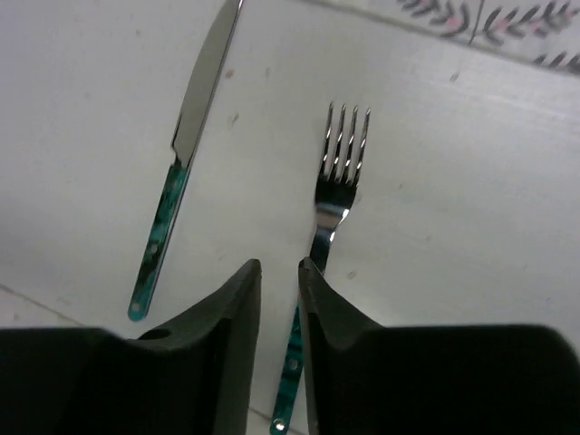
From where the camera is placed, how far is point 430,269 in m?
0.205

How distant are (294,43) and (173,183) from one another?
11.6cm

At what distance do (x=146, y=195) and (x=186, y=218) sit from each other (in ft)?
0.111

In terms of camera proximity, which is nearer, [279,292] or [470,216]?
[470,216]

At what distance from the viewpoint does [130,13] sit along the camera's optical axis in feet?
0.758

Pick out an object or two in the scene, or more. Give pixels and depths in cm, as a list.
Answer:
- knife (205, 83): 22.5 cm
- fork (343, 167): 20.8 cm

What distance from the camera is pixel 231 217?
0.759ft

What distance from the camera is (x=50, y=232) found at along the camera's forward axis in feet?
0.885

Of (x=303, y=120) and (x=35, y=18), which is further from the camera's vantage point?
(x=35, y=18)

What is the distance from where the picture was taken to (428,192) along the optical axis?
0.200 metres

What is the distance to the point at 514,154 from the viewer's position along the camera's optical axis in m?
0.188

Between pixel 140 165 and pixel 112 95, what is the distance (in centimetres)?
5.1

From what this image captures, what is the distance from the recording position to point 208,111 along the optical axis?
22.7cm

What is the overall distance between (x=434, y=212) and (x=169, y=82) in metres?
0.184

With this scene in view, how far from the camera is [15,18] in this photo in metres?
0.253

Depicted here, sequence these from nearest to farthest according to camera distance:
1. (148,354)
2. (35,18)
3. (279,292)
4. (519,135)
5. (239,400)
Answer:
(148,354)
(239,400)
(519,135)
(279,292)
(35,18)

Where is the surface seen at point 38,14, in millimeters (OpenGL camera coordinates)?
(-177, 143, -248)

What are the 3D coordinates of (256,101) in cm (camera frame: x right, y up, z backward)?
(-2.2, 7.3, -21.9)
